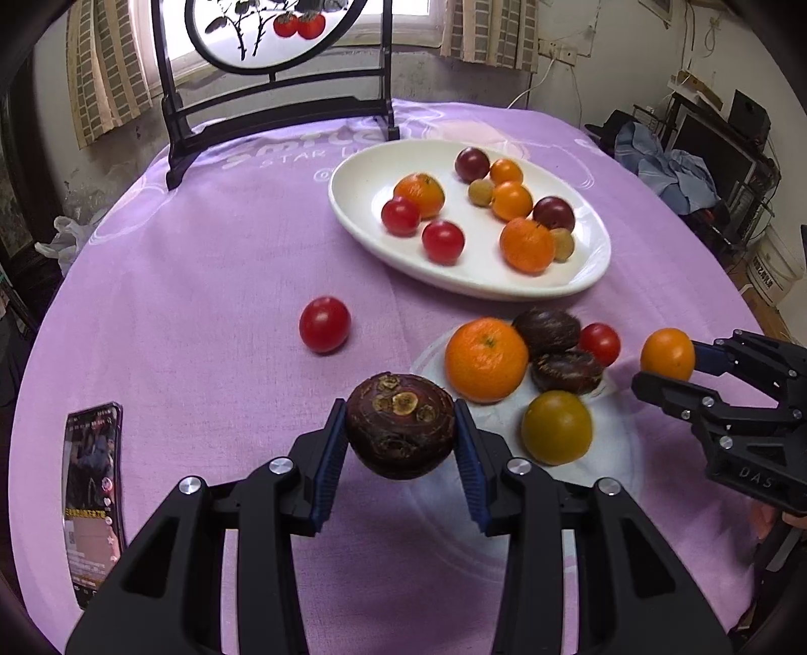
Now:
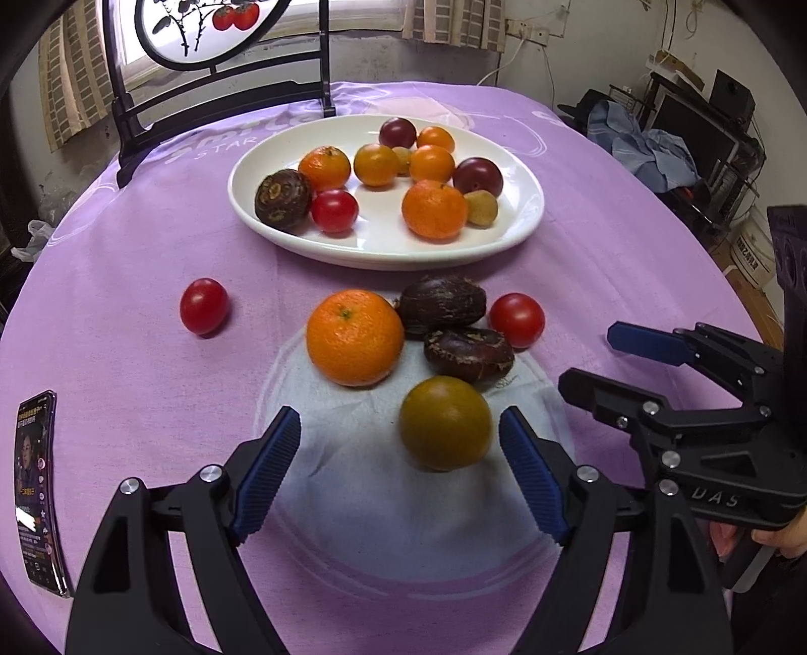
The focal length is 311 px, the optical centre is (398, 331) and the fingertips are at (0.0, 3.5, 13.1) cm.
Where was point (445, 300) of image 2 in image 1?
[555, 329]
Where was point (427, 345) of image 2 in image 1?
[536, 366]
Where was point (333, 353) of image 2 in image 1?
[481, 376]
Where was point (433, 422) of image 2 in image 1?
[552, 427]
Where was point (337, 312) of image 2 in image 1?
[480, 340]
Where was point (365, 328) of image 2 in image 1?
[507, 354]
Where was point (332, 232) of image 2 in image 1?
[443, 260]
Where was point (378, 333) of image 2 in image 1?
[516, 358]
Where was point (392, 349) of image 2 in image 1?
[523, 371]
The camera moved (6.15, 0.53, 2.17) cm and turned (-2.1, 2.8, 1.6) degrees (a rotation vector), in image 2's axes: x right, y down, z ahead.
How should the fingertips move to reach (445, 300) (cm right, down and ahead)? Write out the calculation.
In image 1: (555, 329)
Lens distortion: too large to triangulate
Depth ≈ 14.0 cm
Right of the camera = (x − centre x) × depth / focal length = (445 − 398) × 14.0 / 311 = 2.1 cm
Down from the camera = (y − centre y) × depth / focal length = (300 − 331) × 14.0 / 311 = -1.4 cm
Offset = (right, down, depth) − fingertips = (2.1, -1.4, 14.0) − (0.0, 3.5, 13.1) = (2.1, -4.9, 0.9) cm
Between the fingers? no
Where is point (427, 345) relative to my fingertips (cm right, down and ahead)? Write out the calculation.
In image 1: (536, 366)
Lens distortion: too large to triangulate
Depth ≈ 14.1 cm
Right of the camera = (x − centre x) × depth / focal length = (427 − 398) × 14.1 / 311 = 1.3 cm
Down from the camera = (y − centre y) × depth / focal length = (345 − 331) × 14.1 / 311 = 0.6 cm
Offset = (right, down, depth) − fingertips = (1.3, 0.6, 14.1) − (0.0, 3.5, 13.1) = (1.3, -2.9, 1.0) cm
Between the fingers? no
